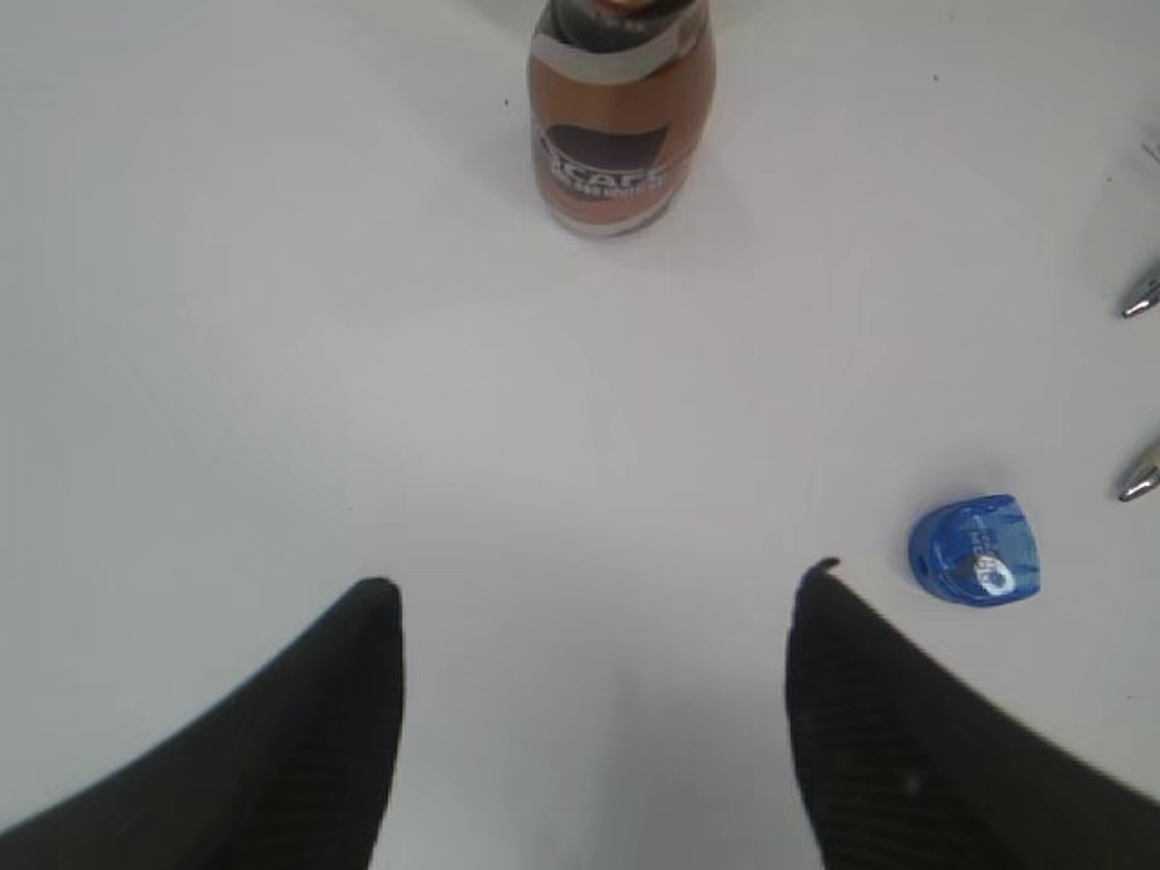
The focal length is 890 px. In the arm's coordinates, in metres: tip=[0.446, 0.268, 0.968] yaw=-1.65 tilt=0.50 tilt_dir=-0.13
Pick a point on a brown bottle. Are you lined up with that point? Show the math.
Brown bottle: at (622, 71)
Where the gripper would land: (574, 565)
Error right in the picture: about 0.010 m
Error up in the picture: about 0.132 m
Picture right, in the arm's axes = (cos(yaw), sin(yaw)) = (cos(-1.65), sin(-1.65)) = (-0.079, -0.997)
Picture up, in the arm's axes = (-sin(yaw), cos(yaw)) = (0.997, -0.079)
Move = error right * picture right + error up * picture up = 0.010 * (-0.079, -0.997) + 0.132 * (0.997, -0.079) = (0.131, -0.020) m
Goal = tip + move = (0.446, 0.268) + (0.131, -0.020) = (0.577, 0.248) m
Length of the move = sqrt(0.131^2 + (-0.020)^2) = 0.133 m
Lined up (within 0.02 m)? 0.133 >= 0.02, so no
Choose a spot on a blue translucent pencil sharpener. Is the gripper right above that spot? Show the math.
Blue translucent pencil sharpener: at (972, 548)
Where the gripper would land: (574, 565)
Error right in the picture: about 0.137 m
Error up in the picture: about 0.009 m
Picture right, in the arm's axes = (cos(yaw), sin(yaw)) = (cos(-1.65), sin(-1.65)) = (-0.079, -0.997)
Picture up, in the arm's axes = (-sin(yaw), cos(yaw)) = (0.997, -0.079)
Move = error right * picture right + error up * picture up = 0.137 * (-0.079, -0.997) + 0.009 * (0.997, -0.079) = (-0.002, -0.137) m
Goal = tip + move = (0.446, 0.268) + (-0.002, -0.137) = (0.444, 0.131) m
Length of the move = sqrt((-0.002)^2 + (-0.137)^2) = 0.137 m
Lined up (within 0.02 m)? 0.137 >= 0.02, so no
